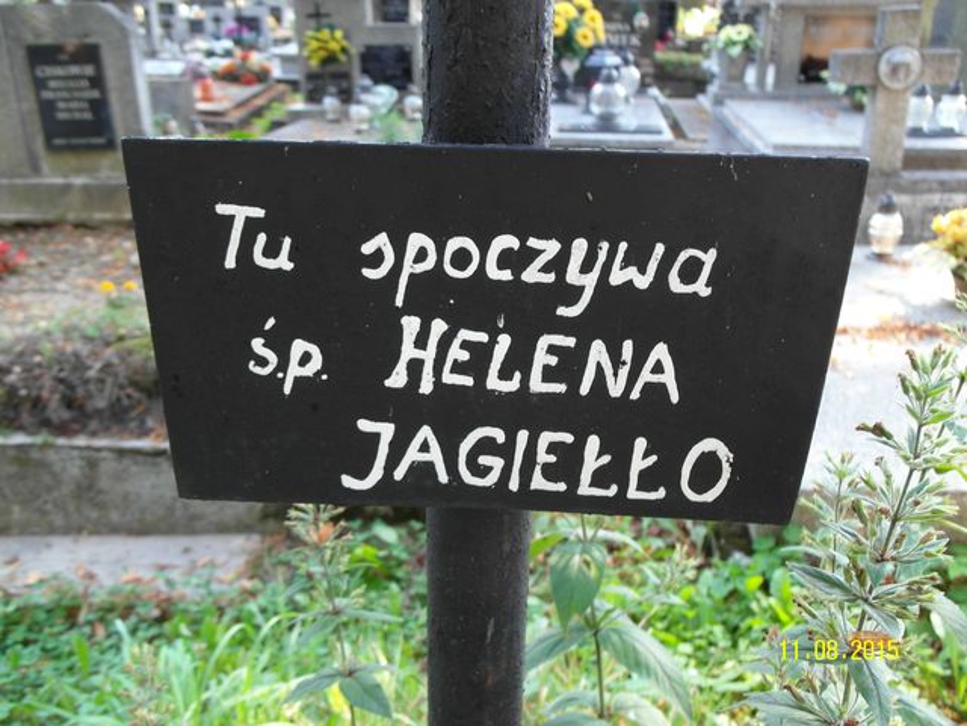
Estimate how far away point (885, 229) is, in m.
3.373
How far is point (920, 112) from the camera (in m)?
4.407
